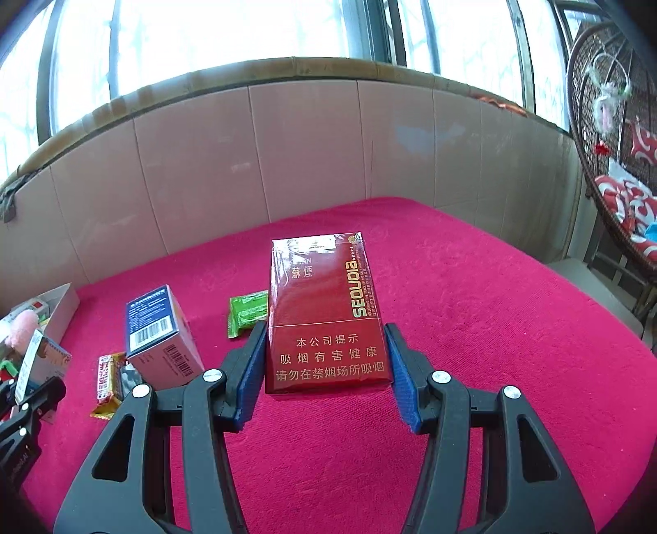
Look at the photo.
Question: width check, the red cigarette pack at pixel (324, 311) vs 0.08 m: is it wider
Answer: no

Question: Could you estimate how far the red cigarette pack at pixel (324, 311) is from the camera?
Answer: Maybe 108 mm.

